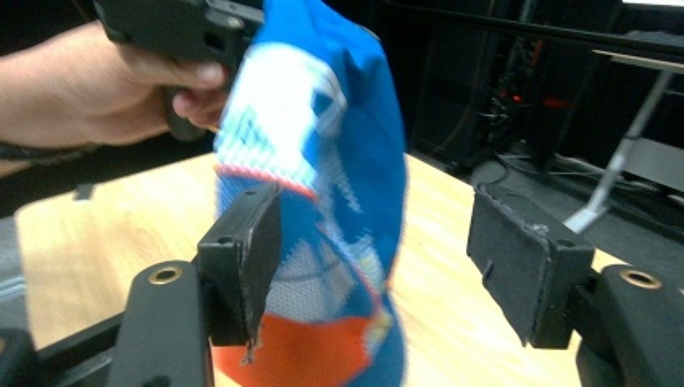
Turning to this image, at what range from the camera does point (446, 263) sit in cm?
44.8

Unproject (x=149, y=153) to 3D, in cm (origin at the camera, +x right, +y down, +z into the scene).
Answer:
(-71.0, -14.4, 129.0)

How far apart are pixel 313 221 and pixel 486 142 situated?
1.96 metres

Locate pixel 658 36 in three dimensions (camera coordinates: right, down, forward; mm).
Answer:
(1046, -516, 1150)

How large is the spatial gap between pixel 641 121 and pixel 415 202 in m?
1.31

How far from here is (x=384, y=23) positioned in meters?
1.51

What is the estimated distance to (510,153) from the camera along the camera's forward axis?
2070mm

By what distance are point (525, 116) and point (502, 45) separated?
0.41 metres

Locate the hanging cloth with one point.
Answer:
(323, 145)

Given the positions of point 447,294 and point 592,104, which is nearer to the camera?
point 447,294

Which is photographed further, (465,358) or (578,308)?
(465,358)

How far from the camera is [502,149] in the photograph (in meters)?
2.03

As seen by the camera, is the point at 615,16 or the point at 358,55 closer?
the point at 358,55

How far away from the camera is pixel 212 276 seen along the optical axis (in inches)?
2.70

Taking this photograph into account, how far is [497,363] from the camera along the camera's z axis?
1.101 ft

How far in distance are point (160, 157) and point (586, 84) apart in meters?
1.68

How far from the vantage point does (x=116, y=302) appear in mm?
372

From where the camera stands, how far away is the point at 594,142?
1832 millimetres
